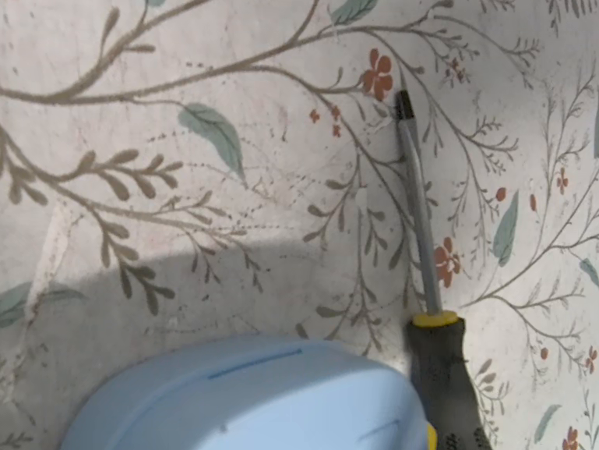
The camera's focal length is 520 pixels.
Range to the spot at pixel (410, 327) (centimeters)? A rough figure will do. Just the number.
20
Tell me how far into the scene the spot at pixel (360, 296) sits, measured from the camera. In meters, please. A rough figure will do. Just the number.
0.18
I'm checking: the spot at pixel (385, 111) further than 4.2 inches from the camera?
yep
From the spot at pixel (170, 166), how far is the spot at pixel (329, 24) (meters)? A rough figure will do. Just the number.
0.07
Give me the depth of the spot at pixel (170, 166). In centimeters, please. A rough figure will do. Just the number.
13
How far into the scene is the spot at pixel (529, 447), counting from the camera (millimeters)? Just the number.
284
